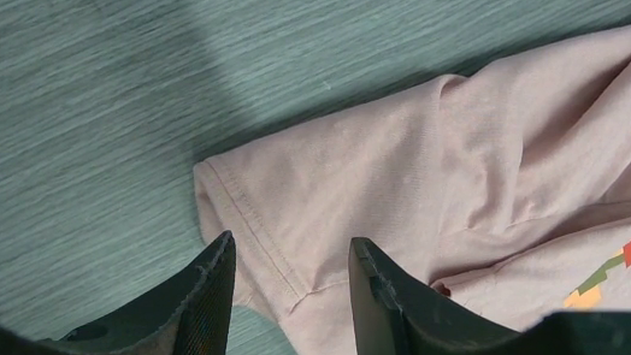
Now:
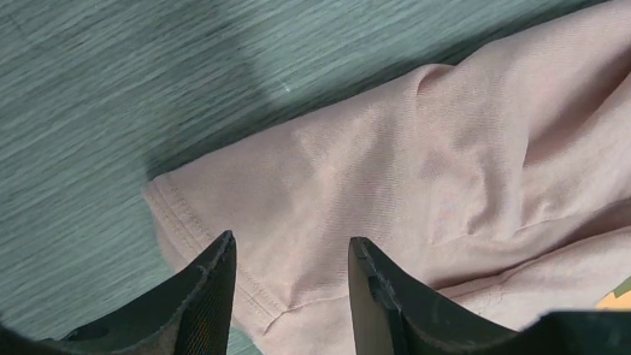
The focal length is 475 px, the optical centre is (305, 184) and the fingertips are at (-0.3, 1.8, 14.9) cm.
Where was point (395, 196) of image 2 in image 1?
[420, 185]
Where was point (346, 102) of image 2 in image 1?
[379, 101]
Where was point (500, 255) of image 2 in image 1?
[492, 249]
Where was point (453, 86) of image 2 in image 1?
[468, 93]
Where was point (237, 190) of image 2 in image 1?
[284, 173]
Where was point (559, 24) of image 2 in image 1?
[551, 49]
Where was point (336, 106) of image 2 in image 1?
[371, 104]
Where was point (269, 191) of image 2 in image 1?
[312, 176]
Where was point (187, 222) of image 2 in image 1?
[237, 200]
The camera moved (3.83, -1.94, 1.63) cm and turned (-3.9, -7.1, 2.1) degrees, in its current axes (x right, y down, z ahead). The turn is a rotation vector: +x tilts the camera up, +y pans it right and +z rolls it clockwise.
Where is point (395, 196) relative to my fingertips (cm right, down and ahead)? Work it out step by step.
In image 1: (420, 185)
Lens distortion: small
Without the rotation = (420, 185) rotated by (3.9, 7.1, -2.1) degrees = (484, 146)
Disparity in x = 484 - 395 = 89 px
Pixels from centre = 484 - 305 = 179 px
Depth = (focal length * move right - pixels from centre * move ahead) / disparity = (475 * 3.83 - 179 * 1.63) / 89 = (1819.25 - 291.77) / 89 = 1527.48 / 89 = 17.2 cm
Right of the camera = (x - centre x) * depth / focal length = (395 - 305) * 17.2 / 475 = 3.3 cm
Down from the camera = (y - centre y) * depth / focal length = (196 - 184) * 17.2 / 475 = 0.4 cm
From the fingertips = (right, down, depth) - fingertips = (3.3, 0.4, 17.2) - (-0.3, 1.8, 14.9) = (3.6, -1.4, 2.3) cm
Would closing now pinch that exact spot? no
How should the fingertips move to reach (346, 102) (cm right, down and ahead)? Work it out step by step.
In image 1: (379, 101)
Lens distortion: small
Without the rotation = (379, 101) rotated by (3.9, 7.1, -2.1) degrees = (439, 61)
Disparity in x = 439 - 346 = 93 px
Pixels from centre = 439 - 305 = 134 px
Depth = (focal length * move right - pixels from centre * move ahead) / disparity = (475 * 3.83 - 134 * 1.63) / 93 = (1819.25 - 218.42) / 93 = 1600.83 / 93 = 17.2 cm
Right of the camera = (x - centre x) * depth / focal length = (346 - 305) * 17.2 / 475 = 1.5 cm
Down from the camera = (y - centre y) * depth / focal length = (102 - 184) * 17.2 / 475 = -3.0 cm
From the fingertips = (right, down, depth) - fingertips = (1.5, -3.0, 17.2) - (-0.3, 1.8, 14.9) = (1.8, -4.8, 2.3) cm
Would closing now pinch that exact spot? no
